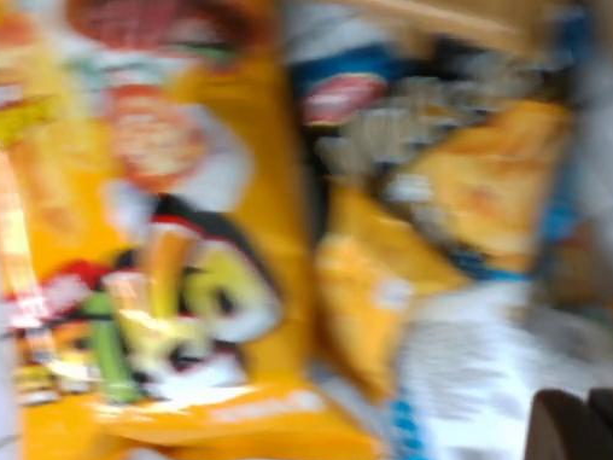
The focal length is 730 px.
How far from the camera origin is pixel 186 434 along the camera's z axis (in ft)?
0.996

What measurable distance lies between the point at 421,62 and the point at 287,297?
4.88 inches

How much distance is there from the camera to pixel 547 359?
0.959 ft

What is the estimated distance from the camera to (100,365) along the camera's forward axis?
0.980 ft

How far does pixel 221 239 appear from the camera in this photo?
30.0 centimetres

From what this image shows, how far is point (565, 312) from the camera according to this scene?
0.311m

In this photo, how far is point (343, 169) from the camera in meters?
0.335

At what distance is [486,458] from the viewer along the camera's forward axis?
30.8cm

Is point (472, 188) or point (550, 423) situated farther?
point (472, 188)

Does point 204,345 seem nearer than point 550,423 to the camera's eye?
No

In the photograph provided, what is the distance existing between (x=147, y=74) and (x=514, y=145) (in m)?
0.156

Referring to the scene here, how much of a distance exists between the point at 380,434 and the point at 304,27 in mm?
202

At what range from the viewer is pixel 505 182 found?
0.303 m

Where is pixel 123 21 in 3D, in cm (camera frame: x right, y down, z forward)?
(-7.8, -8.9, 31.6)

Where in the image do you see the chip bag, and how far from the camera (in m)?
[474,244], 0.304 m

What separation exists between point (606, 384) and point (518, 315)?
5.2 centimetres

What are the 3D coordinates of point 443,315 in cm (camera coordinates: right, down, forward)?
(5.8, 3.6, 30.9)

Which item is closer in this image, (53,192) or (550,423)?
(550,423)
